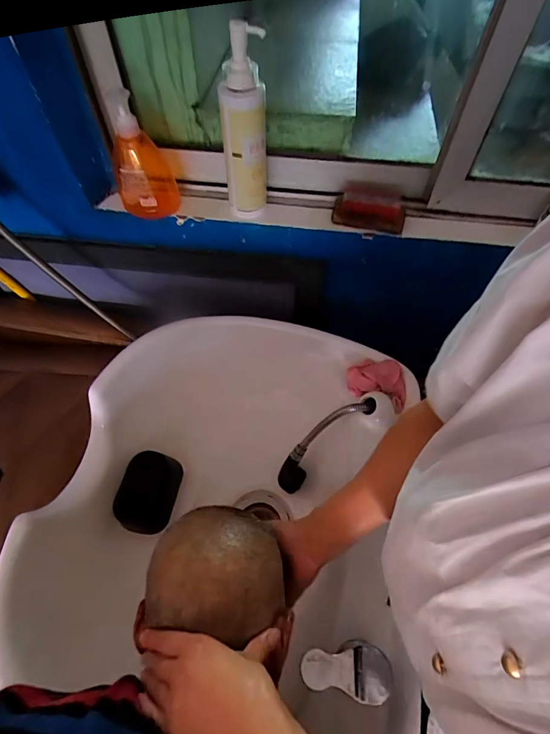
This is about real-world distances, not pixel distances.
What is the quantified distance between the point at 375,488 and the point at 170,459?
15.77 inches

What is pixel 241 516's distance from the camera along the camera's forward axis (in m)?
0.44

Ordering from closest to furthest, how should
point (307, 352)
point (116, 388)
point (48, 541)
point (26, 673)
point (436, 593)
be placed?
point (436, 593) < point (26, 673) < point (48, 541) < point (116, 388) < point (307, 352)

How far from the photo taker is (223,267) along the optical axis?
0.71 meters

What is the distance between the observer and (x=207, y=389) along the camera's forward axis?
68.5 centimetres

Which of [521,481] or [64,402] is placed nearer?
[521,481]

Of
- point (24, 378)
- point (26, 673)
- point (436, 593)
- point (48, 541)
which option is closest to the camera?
point (436, 593)

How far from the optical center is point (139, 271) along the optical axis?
2.385ft

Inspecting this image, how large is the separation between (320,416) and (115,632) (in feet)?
1.45

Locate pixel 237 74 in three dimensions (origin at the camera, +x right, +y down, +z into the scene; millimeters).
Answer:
(-48, -369, 484)

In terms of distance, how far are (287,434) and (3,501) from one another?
0.48 meters

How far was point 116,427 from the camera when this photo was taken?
624 mm

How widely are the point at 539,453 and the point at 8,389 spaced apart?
86.9 cm

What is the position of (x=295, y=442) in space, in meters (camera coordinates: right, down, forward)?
(0.039, 0.142, 0.720)

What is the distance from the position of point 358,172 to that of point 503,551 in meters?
0.60

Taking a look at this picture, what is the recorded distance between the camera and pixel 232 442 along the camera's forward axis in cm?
71.1

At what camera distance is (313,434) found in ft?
2.14

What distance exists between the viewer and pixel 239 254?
0.69 m

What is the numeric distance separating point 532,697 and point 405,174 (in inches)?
25.43

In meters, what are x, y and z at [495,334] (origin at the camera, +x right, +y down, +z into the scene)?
(0.127, -0.019, 0.221)

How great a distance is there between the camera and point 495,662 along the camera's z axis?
0.21 m

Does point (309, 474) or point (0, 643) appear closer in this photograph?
point (0, 643)

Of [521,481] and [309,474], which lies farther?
[309,474]
